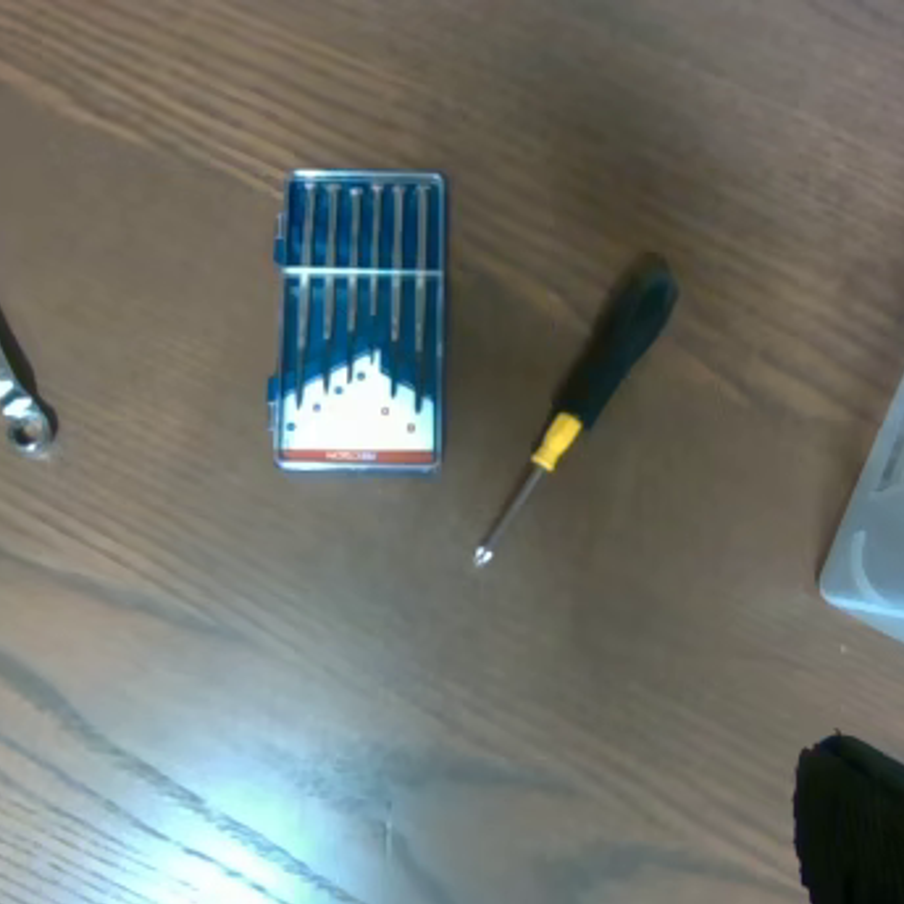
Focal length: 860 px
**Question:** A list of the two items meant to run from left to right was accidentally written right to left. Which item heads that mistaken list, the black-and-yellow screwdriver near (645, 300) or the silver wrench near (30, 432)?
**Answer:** the black-and-yellow screwdriver

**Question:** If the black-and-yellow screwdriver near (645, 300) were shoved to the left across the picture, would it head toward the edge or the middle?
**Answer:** the middle

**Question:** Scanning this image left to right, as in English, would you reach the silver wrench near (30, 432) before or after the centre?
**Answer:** before

